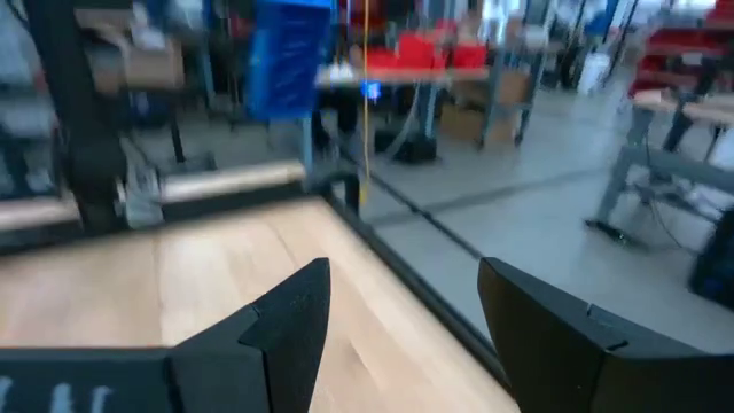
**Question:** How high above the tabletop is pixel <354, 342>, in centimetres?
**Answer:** 0.0 cm

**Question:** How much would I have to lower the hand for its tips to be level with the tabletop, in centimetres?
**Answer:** 27.6 cm

